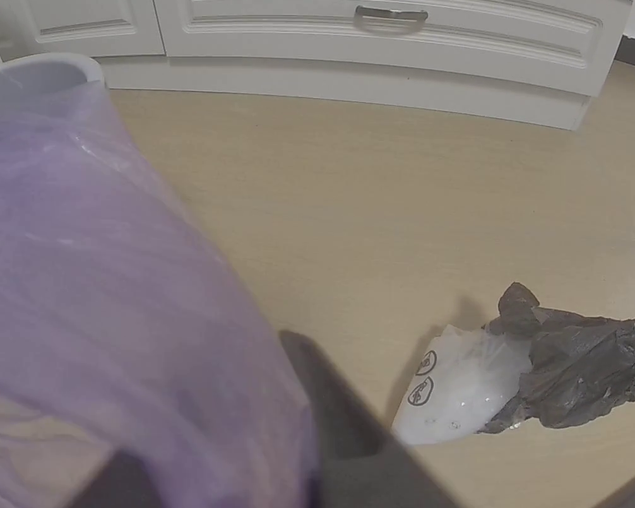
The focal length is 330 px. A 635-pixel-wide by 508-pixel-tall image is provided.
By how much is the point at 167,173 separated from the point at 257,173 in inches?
5.15

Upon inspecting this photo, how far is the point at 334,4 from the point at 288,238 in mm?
351

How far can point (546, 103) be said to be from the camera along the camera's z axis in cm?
49.1

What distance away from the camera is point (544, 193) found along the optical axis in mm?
438

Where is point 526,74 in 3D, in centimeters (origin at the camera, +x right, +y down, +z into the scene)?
(35.6, -26.5, 44.7)

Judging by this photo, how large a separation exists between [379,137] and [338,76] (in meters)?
0.134

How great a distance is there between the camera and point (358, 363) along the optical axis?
30.1cm

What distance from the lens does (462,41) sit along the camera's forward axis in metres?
0.422

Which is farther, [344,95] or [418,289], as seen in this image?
[344,95]

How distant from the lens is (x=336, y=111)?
0.527 metres

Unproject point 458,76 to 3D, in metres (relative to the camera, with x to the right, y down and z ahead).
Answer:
(0.246, -0.276, 0.476)

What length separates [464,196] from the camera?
0.425 meters

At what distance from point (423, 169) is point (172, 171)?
1.174 feet

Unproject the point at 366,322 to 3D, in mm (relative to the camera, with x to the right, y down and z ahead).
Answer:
(47, 65, 324)

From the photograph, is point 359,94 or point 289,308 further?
point 359,94

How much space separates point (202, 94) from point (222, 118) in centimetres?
10.6

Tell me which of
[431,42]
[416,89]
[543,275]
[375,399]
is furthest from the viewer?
[416,89]

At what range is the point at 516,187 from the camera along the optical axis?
442mm

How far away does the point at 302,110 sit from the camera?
525mm

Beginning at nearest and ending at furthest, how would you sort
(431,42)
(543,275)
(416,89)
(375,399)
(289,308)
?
1. (375,399)
2. (289,308)
3. (543,275)
4. (431,42)
5. (416,89)

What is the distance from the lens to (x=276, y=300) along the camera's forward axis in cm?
33.0

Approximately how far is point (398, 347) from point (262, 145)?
332 mm

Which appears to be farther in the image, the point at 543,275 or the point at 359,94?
the point at 359,94
